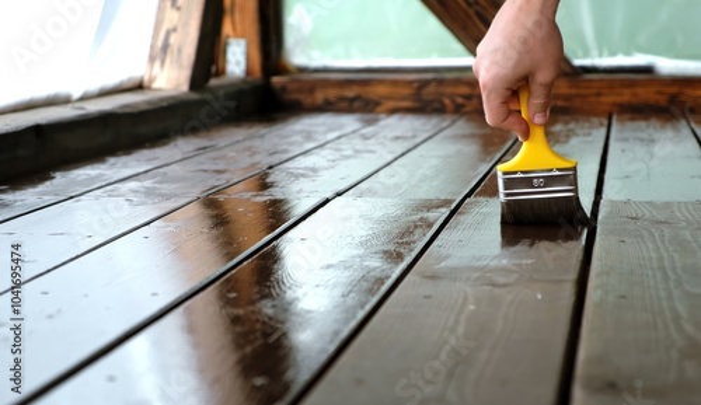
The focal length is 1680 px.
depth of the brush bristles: 6 feet
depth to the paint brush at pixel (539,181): 6 feet
